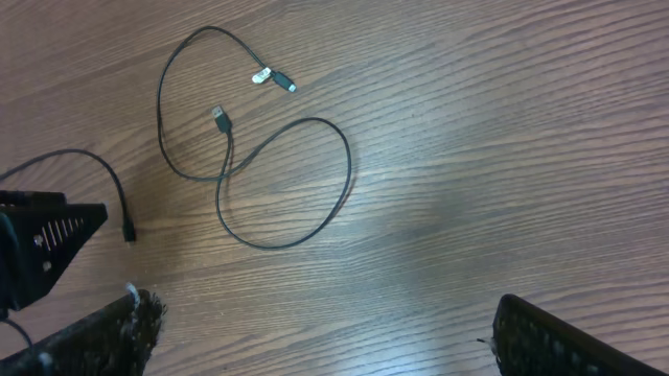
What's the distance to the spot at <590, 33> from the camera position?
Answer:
Its depth is about 33.6 centimeters.
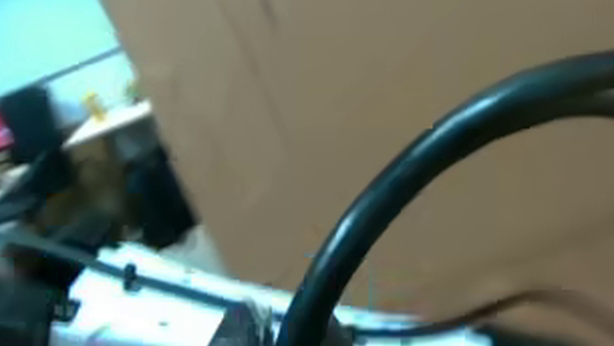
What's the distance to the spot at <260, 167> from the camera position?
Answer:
Its depth is about 88.8 centimeters.
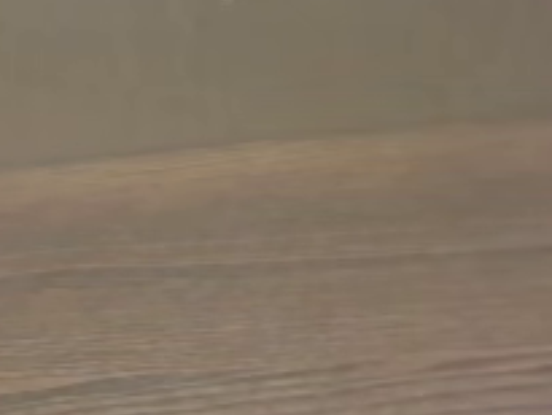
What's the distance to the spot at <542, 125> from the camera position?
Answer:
Its depth is about 63.2 centimeters.
